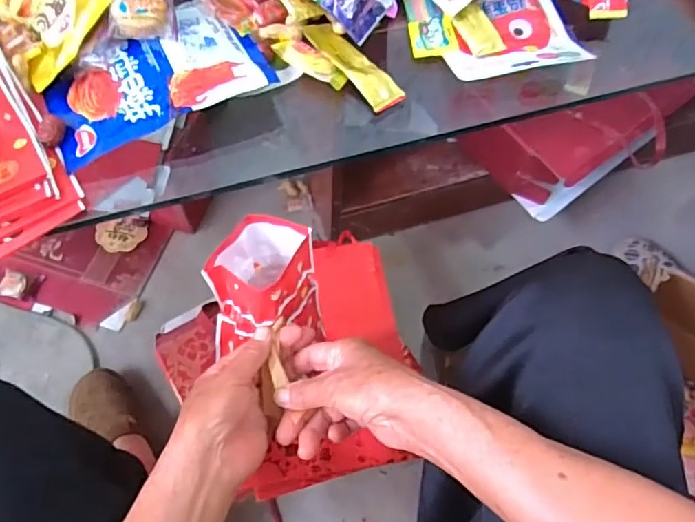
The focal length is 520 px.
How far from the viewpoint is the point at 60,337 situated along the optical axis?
83.4 centimetres

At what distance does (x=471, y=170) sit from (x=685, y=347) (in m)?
0.396

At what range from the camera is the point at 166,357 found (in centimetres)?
61.0

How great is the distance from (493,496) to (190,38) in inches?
15.82

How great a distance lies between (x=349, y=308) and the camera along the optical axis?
0.623m

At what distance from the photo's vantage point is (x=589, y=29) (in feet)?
1.721

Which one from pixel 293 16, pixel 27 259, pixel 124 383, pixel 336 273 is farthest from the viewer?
pixel 27 259

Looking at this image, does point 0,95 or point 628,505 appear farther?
point 0,95

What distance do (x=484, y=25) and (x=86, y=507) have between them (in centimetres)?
49.0

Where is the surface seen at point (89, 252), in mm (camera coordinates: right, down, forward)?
(-439, -15, 890)

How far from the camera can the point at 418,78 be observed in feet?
1.556

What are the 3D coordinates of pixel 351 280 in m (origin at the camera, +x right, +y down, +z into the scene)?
(0.005, 0.024, 0.643)

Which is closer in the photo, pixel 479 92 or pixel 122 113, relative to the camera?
pixel 122 113

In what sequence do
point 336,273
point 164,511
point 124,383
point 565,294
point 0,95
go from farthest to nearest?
1. point 124,383
2. point 336,273
3. point 0,95
4. point 565,294
5. point 164,511

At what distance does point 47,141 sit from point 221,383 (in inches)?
9.04

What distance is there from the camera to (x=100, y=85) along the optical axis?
1.370 feet

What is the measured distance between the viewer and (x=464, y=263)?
92.4 centimetres

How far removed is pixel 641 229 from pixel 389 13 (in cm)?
74.8

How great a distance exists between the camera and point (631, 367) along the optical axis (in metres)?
0.323

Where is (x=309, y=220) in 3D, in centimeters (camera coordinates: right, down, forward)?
(-6.7, -7.3, 93.7)

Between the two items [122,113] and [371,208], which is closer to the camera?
[122,113]

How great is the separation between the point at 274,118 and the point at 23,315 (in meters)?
0.621

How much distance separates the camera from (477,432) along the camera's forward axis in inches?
12.47
